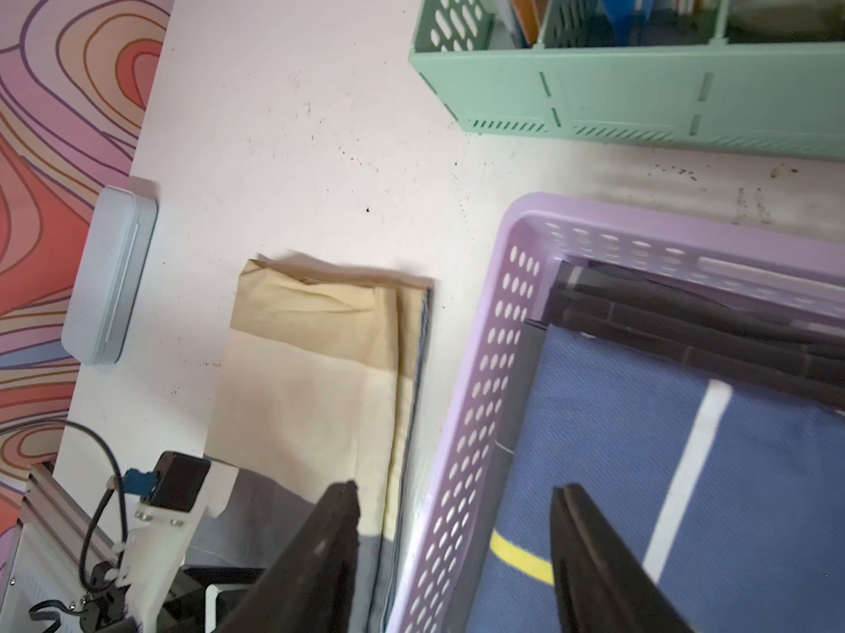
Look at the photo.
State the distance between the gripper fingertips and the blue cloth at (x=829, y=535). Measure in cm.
approximately 14.5 cm

